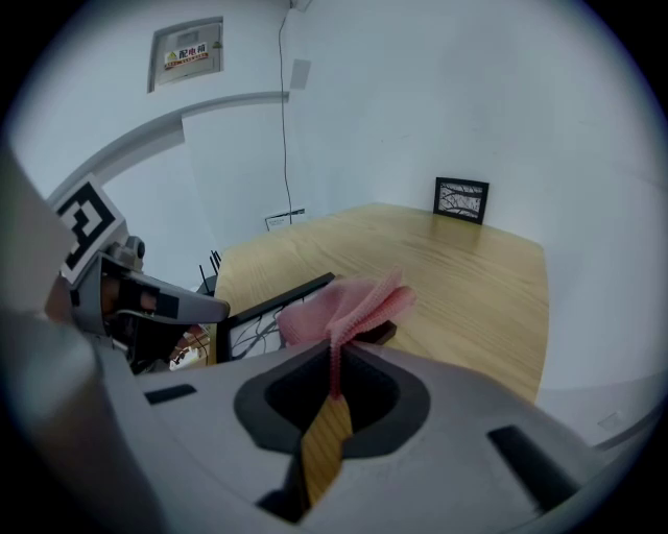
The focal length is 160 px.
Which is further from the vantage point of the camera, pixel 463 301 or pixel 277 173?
pixel 277 173

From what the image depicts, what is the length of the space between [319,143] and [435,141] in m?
0.692

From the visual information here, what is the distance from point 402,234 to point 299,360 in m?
0.311

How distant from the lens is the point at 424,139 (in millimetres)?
354

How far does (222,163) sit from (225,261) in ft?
2.623

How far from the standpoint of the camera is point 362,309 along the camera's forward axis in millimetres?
101

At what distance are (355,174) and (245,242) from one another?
0.555 m

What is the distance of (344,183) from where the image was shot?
0.754 m

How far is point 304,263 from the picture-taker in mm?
261

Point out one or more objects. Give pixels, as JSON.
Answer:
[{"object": "cloth", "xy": [351, 304]}]

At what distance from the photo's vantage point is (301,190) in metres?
1.009

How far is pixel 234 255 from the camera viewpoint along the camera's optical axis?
0.344 meters

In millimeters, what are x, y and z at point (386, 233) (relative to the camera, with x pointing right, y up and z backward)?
(112, 65, -329)

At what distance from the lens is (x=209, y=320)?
0.123 m

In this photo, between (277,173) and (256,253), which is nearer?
(256,253)

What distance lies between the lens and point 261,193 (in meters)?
0.891

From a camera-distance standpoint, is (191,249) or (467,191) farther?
(191,249)

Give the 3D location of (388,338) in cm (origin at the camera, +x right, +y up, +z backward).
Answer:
(4.8, -6.7, -12.8)
